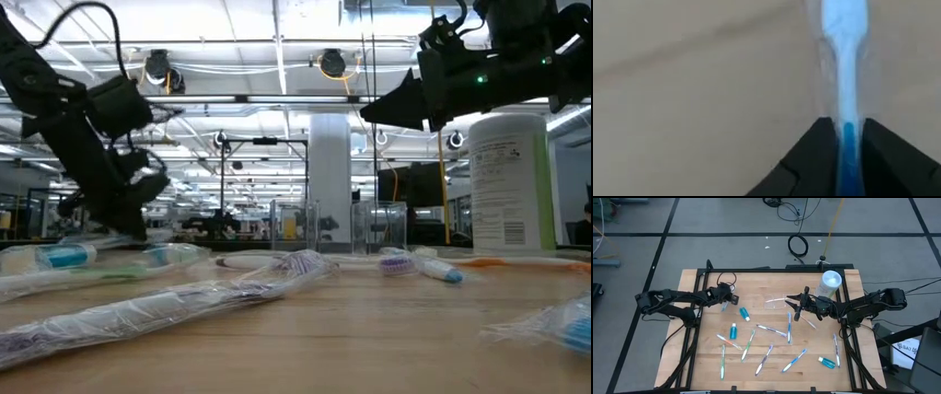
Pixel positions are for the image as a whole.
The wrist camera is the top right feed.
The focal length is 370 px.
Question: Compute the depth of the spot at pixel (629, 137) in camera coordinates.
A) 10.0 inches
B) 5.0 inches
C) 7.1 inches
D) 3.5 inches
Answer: B) 5.0 inches

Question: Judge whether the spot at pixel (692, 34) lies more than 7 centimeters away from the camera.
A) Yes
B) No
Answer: A) Yes

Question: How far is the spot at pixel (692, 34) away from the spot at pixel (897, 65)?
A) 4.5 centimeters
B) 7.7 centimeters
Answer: B) 7.7 centimeters

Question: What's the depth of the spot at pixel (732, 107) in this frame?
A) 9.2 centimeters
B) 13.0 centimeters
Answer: B) 13.0 centimeters

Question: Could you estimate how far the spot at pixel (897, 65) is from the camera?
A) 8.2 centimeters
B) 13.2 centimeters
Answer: B) 13.2 centimeters

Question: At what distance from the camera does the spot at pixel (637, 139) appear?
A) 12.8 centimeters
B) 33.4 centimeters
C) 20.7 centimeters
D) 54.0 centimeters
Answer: A) 12.8 centimeters

